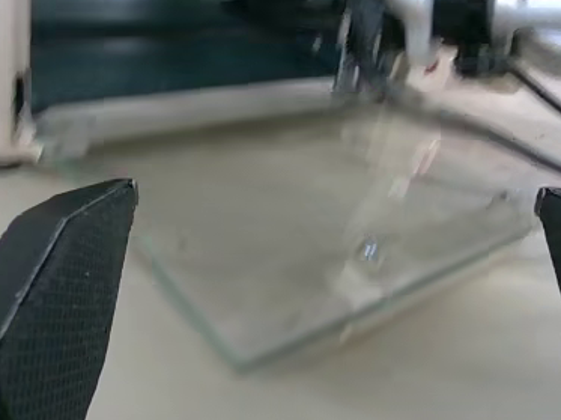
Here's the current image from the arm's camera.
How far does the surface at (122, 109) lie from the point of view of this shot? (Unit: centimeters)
The surface at (122, 109) sits about 26.2 centimeters away.

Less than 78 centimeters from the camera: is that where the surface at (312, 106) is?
yes

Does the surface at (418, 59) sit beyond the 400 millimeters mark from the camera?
no

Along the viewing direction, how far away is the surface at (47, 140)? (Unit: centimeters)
24.8 centimeters from the camera.

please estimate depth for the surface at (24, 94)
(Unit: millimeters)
It's about 234 millimeters away.

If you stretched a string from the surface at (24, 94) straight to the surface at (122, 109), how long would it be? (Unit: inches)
About 1.7 inches apart.

